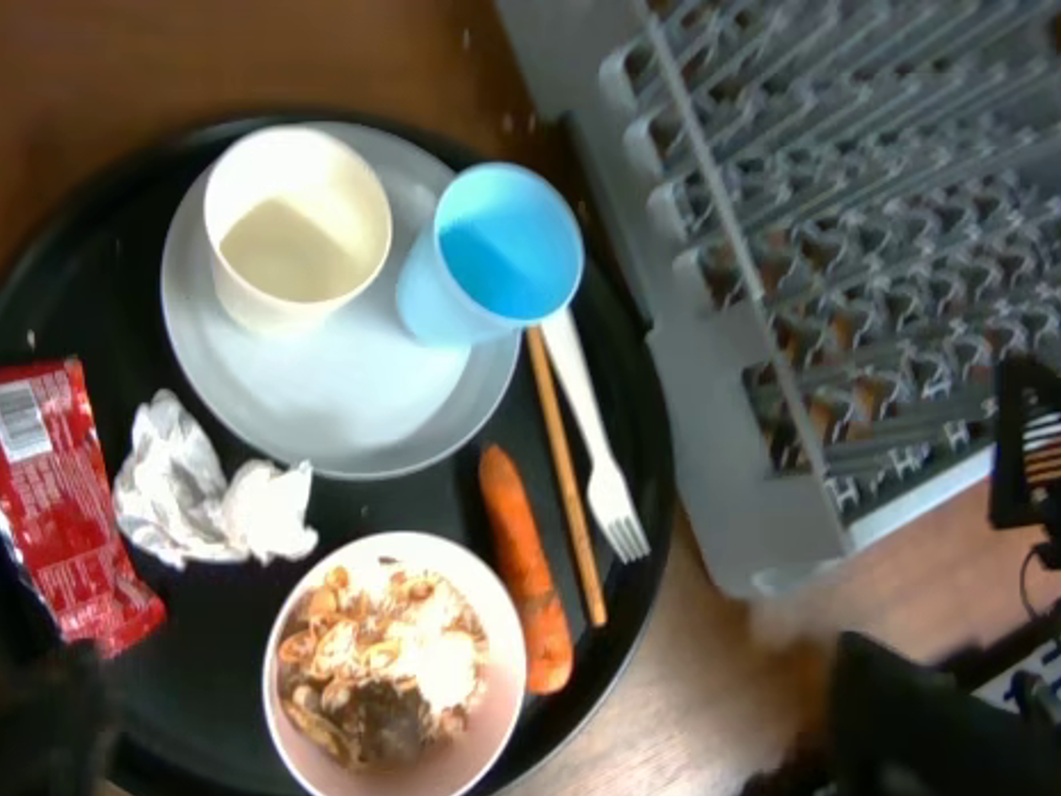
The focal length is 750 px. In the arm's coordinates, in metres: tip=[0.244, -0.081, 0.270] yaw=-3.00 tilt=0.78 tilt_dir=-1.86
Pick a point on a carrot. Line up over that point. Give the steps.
Carrot: at (524, 570)
Spot straight below the gripper: (243, 611)
Offset right in the picture: about 0.134 m
Offset up in the picture: about 0.021 m
Picture right, in the arm's axes = (cos(yaw), sin(yaw)) = (cos(-3.00), sin(-3.00)) = (-0.990, -0.141)
Picture up, in the arm's axes = (-sin(yaw), cos(yaw)) = (0.141, -0.990)
Move = offset right * picture right + offset up * picture up = 0.134 * (-0.990, -0.141) + 0.021 * (0.141, -0.990) = (-0.130, -0.040) m
Goal = tip + move = (0.244, -0.081) + (-0.130, -0.040) = (0.114, -0.121) m
Distance to move = sqrt((-0.130)^2 + (-0.040)^2) = 0.136 m
Lined up before moving (within 0.02 m)? 0.136 >= 0.02, so no
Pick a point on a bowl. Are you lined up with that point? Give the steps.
Bowl: at (467, 755)
Spot straight below the gripper: (243, 611)
Offset right in the picture: about 0.100 m
Offset up in the picture: about -0.063 m
Picture right, in the arm's axes = (cos(yaw), sin(yaw)) = (cos(-3.00), sin(-3.00)) = (-0.990, -0.141)
Picture up, in the arm's axes = (-sin(yaw), cos(yaw)) = (0.141, -0.990)
Move = offset right * picture right + offset up * picture up = 0.100 * (-0.990, -0.141) + (-0.063) * (0.141, -0.990) = (-0.108, 0.048) m
Goal = tip + move = (0.244, -0.081) + (-0.108, 0.048) = (0.136, -0.033) m
Distance to move = sqrt((-0.108)^2 + 0.048^2) = 0.118 m
Lined up (within 0.02 m)? 0.118 >= 0.02, so no
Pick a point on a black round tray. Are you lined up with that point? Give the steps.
Black round tray: at (76, 300)
Spot straight below the gripper: (243, 611)
Offset right in the picture: about -0.086 m
Offset up in the picture: about 0.141 m
Picture right, in the arm's axes = (cos(yaw), sin(yaw)) = (cos(-3.00), sin(-3.00)) = (-0.990, -0.141)
Picture up, in the arm's axes = (-sin(yaw), cos(yaw)) = (0.141, -0.990)
Move = offset right * picture right + offset up * picture up = -0.086 * (-0.990, -0.141) + 0.141 * (0.141, -0.990) = (0.105, -0.127) m
Goal = tip + move = (0.244, -0.081) + (0.105, -0.127) = (0.349, -0.208) m
Distance to move = sqrt(0.105^2 + (-0.127)^2) = 0.165 m
Lined up (within 0.02 m)? 0.165 >= 0.02, so no
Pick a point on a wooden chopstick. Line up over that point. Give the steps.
Wooden chopstick: at (570, 490)
Spot straight below the gripper: (243, 611)
Offset right in the picture: about 0.173 m
Offset up in the picture: about 0.066 m
Picture right, in the arm's axes = (cos(yaw), sin(yaw)) = (cos(-3.00), sin(-3.00)) = (-0.990, -0.141)
Picture up, in the arm's axes = (-sin(yaw), cos(yaw)) = (0.141, -0.990)
Move = offset right * picture right + offset up * picture up = 0.173 * (-0.990, -0.141) + 0.066 * (0.141, -0.990) = (-0.162, -0.090) m
Goal = tip + move = (0.244, -0.081) + (-0.162, -0.090) = (0.082, -0.171) m
Distance to move = sqrt((-0.162)^2 + (-0.090)^2) = 0.185 m
Lined up before moving (within 0.02 m)? 0.185 >= 0.02, so no
